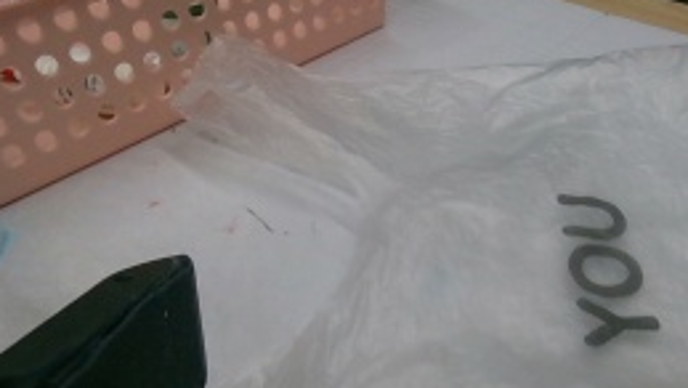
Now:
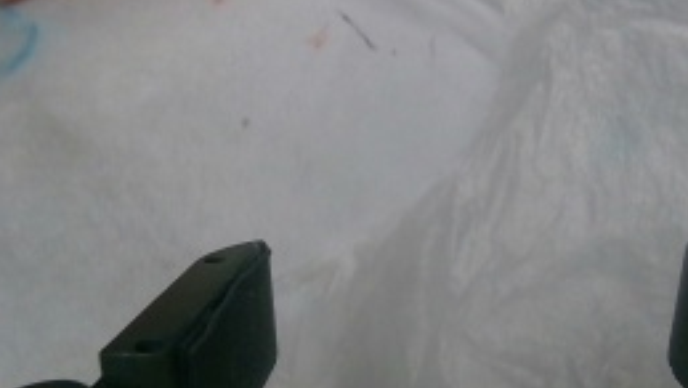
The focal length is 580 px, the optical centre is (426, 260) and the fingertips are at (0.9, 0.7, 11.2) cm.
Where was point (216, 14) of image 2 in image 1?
[152, 214]
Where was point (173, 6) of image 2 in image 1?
[119, 210]
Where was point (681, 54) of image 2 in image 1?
[473, 221]
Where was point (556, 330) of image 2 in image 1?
out of view
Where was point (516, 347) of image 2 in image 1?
out of view
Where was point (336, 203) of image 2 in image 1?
[248, 338]
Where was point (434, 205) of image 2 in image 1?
[314, 331]
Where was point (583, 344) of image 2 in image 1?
out of view
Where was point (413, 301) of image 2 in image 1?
out of view
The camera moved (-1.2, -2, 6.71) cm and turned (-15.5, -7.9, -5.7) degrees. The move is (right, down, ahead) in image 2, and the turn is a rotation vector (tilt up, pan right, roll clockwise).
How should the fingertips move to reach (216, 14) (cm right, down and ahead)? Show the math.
In image 1: (152, 214)
Lens distortion: small
With the camera's turn undone = (152, 214) rotated by (15.5, 7.9, 5.7) degrees = (244, 32)
Shift in x = 244 − 216 = 28 px
Pixels from centre = 244 − 426 = -182 px
Depth = (focal length × move right − pixels from centre × move ahead) / shift = (580 × (-1.2) − (-182) × 6.71) / 28 = (-696 − (-1221.22)) / 28 = 525.22 / 28 = 18.8 cm
Right of the camera = (x − centre x) × depth / focal length = (216 − 426) × 18.8 / 580 = -6.8 cm
Down from the camera = (y − centre y) × depth / focal length = (14 − 260) × 18.8 / 580 = -8.0 cm
From the fingertips = (right, down, depth) − fingertips = (-6.8, -8.0, 18.8) − (0.9, 0.7, 11.2) = (-7.7, -8.7, 7.6) cm
Between the fingers? no
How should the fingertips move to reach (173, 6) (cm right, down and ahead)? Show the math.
In image 1: (119, 210)
Lens distortion: small
With the camera's turn undone = (119, 210) rotated by (15.5, 7.9, 5.7) degrees = (213, 25)
Shift in x = 213 − 173 = 40 px
Pixels from centre = 213 − 426 = -213 px
Depth = (focal length × move right − pixels from centre × move ahead) / shift = (580 × (-1.2) − (-213) × 6.71) / 40 = (-696 − (-1429.23)) / 40 = 733.23 / 40 = 18.3 cm
Right of the camera = (x − centre x) × depth / focal length = (173 − 426) × 18.3 / 580 = -8.0 cm
Down from the camera = (y − centre y) × depth / focal length = (6 − 260) × 18.3 / 580 = -8.0 cm
From the fingertips = (right, down, depth) − fingertips = (-8.0, -8.0, 18.3) − (0.9, 0.7, 11.2) = (-8.9, -8.7, 7.1) cm
Between the fingers? no
